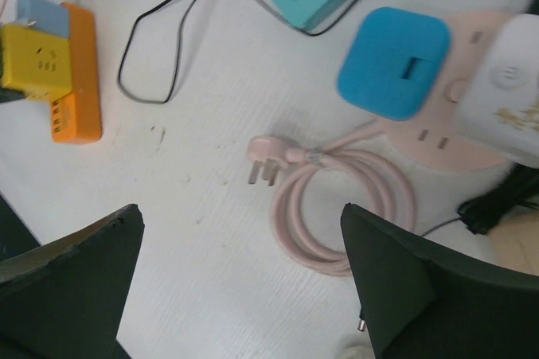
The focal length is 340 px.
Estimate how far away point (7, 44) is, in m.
0.32
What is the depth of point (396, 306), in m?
0.10
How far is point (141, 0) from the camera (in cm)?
37.3
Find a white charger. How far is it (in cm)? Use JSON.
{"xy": [525, 81], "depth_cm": 15.2}
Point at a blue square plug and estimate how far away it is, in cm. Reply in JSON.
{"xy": [393, 60], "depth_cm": 21.7}
